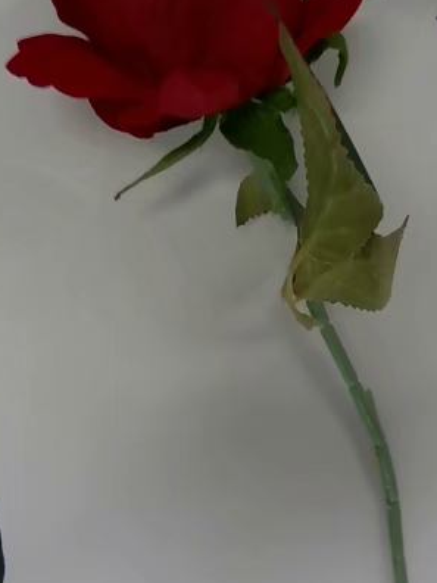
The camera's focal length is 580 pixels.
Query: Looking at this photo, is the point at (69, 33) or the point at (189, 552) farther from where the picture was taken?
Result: the point at (189, 552)
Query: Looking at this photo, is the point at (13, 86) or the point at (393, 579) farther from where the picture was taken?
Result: the point at (393, 579)
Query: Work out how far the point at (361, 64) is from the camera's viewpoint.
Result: 0.189 m
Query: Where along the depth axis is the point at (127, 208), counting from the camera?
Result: 0.195 m
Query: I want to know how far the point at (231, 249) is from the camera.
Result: 0.206 m
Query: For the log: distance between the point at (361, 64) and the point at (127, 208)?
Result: 0.094 m
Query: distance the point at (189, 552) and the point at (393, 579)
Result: 0.099 m
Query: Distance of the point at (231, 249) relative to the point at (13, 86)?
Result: 0.089 m
